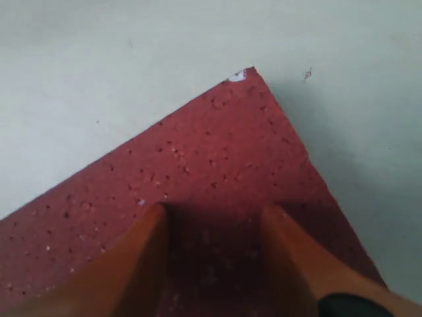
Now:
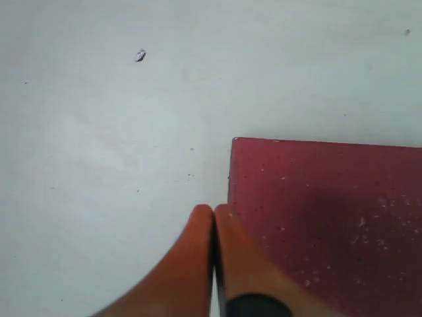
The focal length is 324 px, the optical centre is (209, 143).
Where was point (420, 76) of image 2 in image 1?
[198, 48]
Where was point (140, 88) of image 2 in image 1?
out of view
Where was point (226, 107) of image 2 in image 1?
out of view
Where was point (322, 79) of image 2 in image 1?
[49, 61]
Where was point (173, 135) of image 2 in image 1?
out of view
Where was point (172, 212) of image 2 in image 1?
out of view
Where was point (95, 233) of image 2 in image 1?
out of view
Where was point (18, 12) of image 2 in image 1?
out of view
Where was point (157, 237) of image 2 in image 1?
out of view
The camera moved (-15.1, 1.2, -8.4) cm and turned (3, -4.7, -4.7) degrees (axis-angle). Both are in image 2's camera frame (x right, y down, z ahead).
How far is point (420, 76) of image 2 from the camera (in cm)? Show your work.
Same point in image 1: (198, 48)
Lens distortion: small
Corrected for the turn = (198, 48) rotated by (-3, 4.7, 4.7) degrees = (232, 67)
Shift in x = 232 - 420 = -188 px
Pixels from centre = 232 - 209 = 23 px
Depth = (focal length * move right - pixels from centre * move ahead) / shift = (324 * (-15.1) - 23 * (-8.4)) / (-188) = (-4892.4 - (-193.2)) / (-188) = -4699.2 / (-188) = 25.0 cm
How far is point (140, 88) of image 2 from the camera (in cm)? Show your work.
Same point in image 1: out of view, so can't triangulate
Depth ~ 25.7 cm
